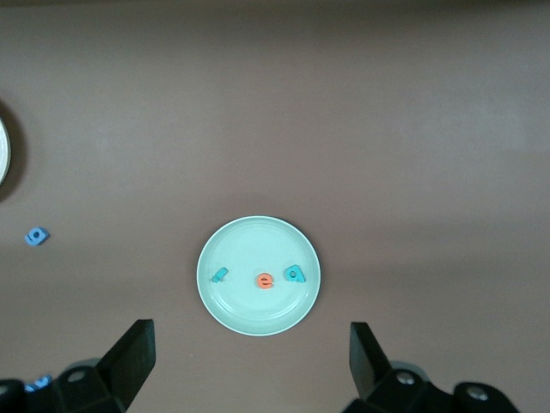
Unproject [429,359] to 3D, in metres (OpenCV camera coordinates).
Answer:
(0.262, 0.260, 0.568)

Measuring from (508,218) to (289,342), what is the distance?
41.9cm

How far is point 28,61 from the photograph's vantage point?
1.727 feet

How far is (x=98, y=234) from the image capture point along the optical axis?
554 mm

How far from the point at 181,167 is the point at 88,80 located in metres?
0.20

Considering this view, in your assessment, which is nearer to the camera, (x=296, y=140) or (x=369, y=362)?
(x=369, y=362)

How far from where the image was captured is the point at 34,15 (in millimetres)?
519

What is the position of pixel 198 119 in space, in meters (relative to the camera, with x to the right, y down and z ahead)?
(-0.125, -0.142, 0.532)

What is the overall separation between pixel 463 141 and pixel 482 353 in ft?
1.19

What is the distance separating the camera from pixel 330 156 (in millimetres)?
535

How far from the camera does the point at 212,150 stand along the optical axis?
537 mm

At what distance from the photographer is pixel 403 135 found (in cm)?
53.0

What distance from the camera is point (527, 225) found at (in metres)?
0.54

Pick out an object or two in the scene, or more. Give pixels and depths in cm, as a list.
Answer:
- green plate (259, 314): 55.8 cm

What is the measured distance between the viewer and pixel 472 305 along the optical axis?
21.92 inches

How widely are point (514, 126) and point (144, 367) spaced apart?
615mm

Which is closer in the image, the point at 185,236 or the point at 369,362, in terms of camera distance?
the point at 369,362

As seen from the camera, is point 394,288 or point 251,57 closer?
point 251,57
